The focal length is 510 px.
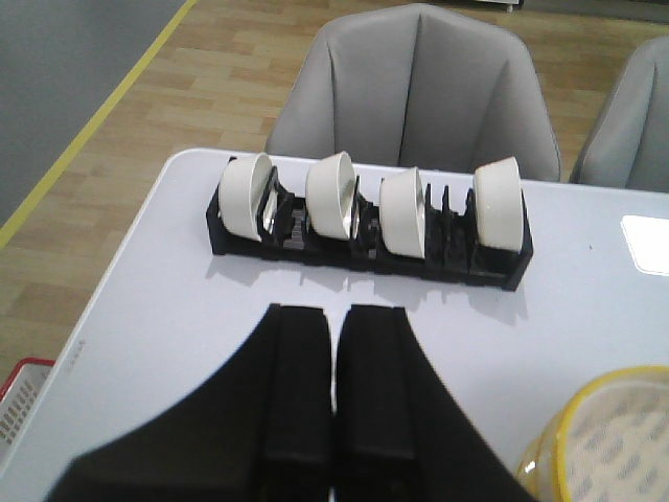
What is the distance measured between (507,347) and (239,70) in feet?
7.481

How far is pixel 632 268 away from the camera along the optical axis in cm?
69.9

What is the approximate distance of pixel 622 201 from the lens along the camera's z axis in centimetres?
78.5

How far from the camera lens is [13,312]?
1.536 m

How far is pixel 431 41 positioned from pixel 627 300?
0.502 metres

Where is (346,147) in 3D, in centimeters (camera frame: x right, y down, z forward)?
(2.0, -14.4, 92.9)

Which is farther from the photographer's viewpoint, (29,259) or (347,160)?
(29,259)

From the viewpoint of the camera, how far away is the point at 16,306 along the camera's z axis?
1.548 m

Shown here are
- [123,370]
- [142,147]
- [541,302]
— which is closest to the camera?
[123,370]

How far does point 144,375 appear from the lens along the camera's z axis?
1.847 ft

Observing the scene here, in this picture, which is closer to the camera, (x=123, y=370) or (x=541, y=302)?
(x=123, y=370)

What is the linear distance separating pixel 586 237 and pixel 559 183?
11.2 centimetres

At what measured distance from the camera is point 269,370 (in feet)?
0.289

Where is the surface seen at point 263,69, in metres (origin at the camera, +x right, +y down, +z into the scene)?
(-0.360, -0.796, 2.591)

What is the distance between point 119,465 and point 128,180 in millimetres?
2057

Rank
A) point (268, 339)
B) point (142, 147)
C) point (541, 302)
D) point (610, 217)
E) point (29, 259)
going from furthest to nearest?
1. point (142, 147)
2. point (29, 259)
3. point (610, 217)
4. point (541, 302)
5. point (268, 339)

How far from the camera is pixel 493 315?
0.637 metres

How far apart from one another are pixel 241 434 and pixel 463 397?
538 millimetres

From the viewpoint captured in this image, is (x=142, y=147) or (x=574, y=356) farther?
(x=142, y=147)

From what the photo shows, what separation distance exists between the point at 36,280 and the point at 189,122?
3.057 ft

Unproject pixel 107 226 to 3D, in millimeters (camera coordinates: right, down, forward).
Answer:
(-793, -4, 1792)

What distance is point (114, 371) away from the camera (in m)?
0.565

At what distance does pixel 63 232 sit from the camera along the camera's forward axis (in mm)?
1759
